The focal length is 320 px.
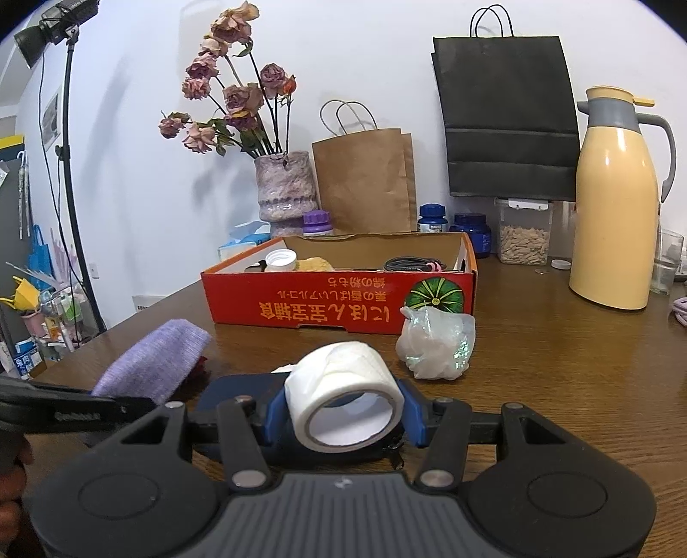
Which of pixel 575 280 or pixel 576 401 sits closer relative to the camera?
pixel 576 401

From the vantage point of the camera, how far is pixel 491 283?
17.64 inches

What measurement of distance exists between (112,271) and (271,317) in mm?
1304

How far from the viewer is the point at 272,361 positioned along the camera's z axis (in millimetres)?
303

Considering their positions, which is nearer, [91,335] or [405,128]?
[405,128]

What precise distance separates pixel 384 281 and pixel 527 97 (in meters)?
0.447

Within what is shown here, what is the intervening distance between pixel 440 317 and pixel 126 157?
4.154ft

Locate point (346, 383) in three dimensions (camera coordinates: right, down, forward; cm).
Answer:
(0.1, 2.5, 11.0)

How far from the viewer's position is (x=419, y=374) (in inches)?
9.35

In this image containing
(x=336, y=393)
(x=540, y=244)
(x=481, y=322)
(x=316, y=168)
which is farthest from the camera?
(x=316, y=168)

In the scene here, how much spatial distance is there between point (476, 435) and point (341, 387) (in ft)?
0.159

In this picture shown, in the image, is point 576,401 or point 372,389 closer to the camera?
point 372,389

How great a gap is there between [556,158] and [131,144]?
4.234ft

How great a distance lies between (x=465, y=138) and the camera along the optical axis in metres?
0.467

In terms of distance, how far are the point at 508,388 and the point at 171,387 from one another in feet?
0.895

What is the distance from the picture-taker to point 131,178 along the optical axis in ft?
3.051

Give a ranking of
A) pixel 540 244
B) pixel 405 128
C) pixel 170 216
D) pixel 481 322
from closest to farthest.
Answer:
1. pixel 481 322
2. pixel 540 244
3. pixel 405 128
4. pixel 170 216

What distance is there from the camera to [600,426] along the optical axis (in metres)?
0.164

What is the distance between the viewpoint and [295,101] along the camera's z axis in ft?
2.090

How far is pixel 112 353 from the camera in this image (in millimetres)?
346

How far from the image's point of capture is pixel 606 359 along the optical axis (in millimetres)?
232

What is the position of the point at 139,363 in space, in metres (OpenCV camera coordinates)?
(-0.160, 0.041, 0.210)

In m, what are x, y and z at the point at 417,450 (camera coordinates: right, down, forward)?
(0.046, 0.088, 0.184)
